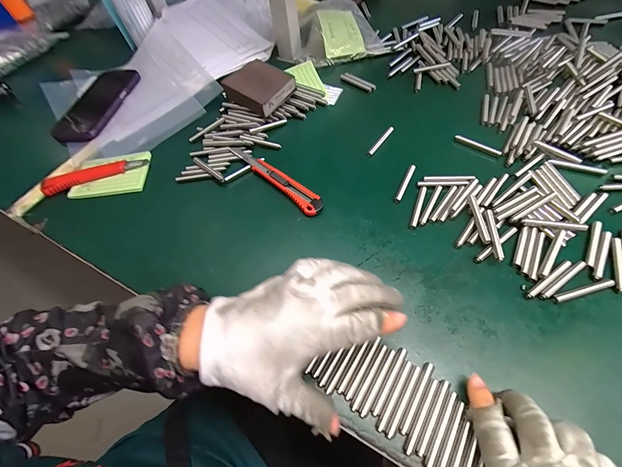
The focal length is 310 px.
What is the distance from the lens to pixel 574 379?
0.25 meters

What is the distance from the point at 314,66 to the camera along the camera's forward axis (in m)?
0.52

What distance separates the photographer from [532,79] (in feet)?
1.47

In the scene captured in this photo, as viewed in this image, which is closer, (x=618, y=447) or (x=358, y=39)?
(x=618, y=447)

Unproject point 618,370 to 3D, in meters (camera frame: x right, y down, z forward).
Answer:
(0.255, 0.113, 0.255)

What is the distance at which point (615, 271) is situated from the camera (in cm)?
28.9

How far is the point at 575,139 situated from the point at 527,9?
1.100 ft

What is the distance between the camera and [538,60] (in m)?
0.46

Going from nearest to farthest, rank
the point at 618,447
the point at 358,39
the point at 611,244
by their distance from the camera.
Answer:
the point at 618,447 < the point at 611,244 < the point at 358,39

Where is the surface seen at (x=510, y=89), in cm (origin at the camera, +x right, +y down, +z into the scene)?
(28.6, -20.6, 44.2)

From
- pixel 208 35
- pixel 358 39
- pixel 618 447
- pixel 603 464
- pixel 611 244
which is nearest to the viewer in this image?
pixel 603 464

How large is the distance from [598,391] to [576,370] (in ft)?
0.06

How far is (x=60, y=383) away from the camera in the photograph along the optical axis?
23.0 centimetres

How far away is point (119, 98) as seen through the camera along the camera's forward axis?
0.51 metres

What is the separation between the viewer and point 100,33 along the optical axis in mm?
709

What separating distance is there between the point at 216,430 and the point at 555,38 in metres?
0.75

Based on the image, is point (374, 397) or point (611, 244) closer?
point (374, 397)

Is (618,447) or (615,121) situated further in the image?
(615,121)

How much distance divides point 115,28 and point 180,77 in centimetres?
35.9

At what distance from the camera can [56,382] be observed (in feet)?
0.75

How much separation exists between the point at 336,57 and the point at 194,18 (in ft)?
0.99

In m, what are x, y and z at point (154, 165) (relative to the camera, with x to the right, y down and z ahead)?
(-0.222, -0.097, 0.434)

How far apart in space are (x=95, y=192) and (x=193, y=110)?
0.18 metres
